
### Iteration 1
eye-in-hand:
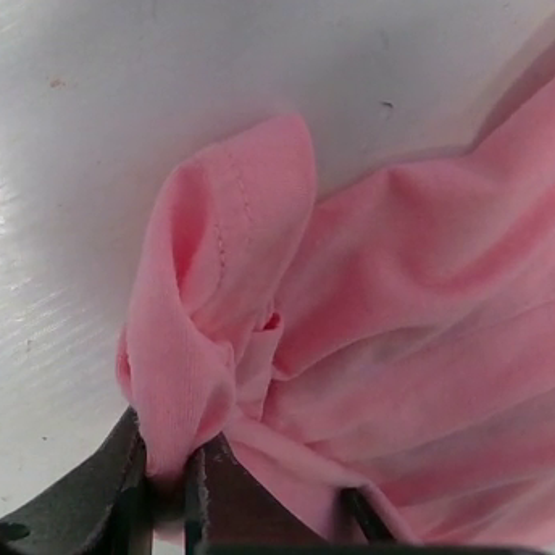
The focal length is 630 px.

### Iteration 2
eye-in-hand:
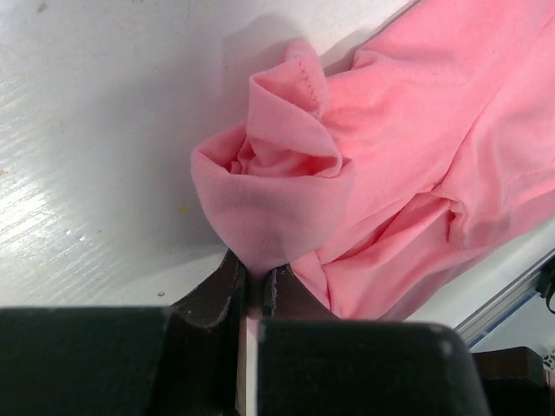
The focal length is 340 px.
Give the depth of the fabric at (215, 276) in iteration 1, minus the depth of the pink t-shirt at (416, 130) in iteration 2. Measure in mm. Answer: -29 mm.
